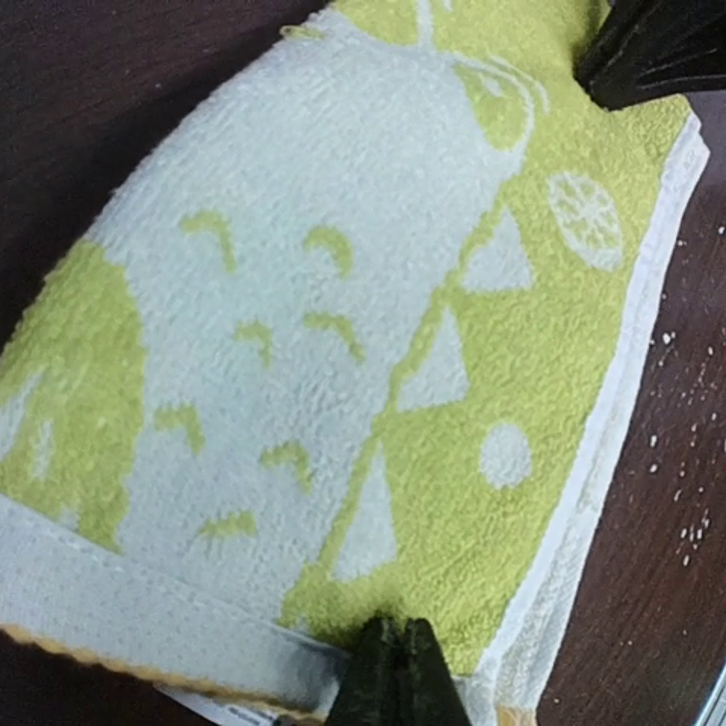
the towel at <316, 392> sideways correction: 0.5 inches left
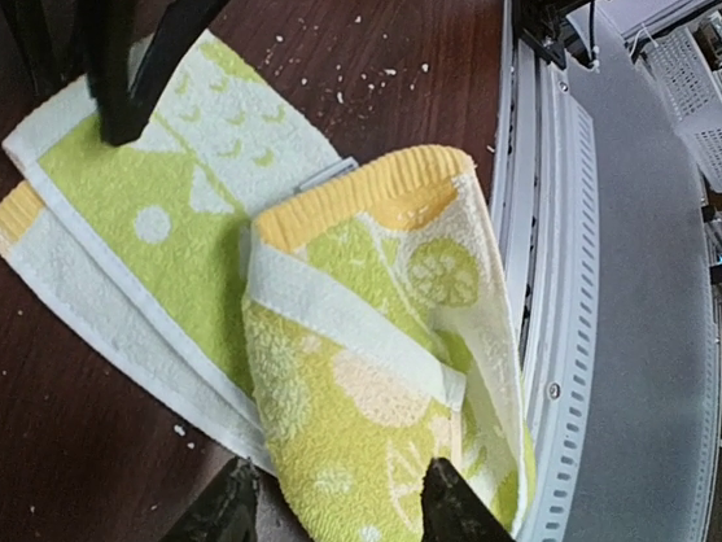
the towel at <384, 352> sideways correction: 0.7 inches right
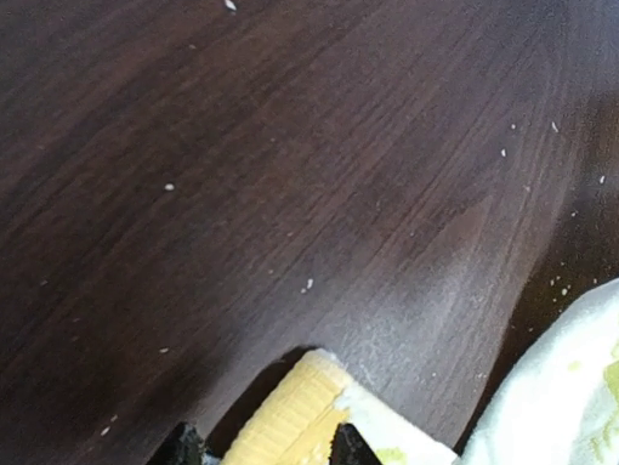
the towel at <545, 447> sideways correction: 6.1 inches right
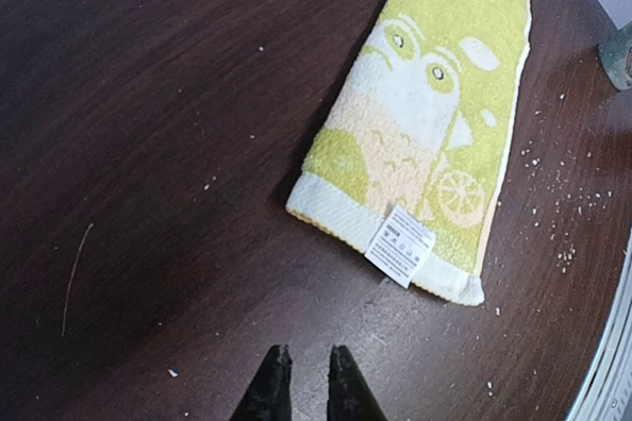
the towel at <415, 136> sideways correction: 2.5 inches right
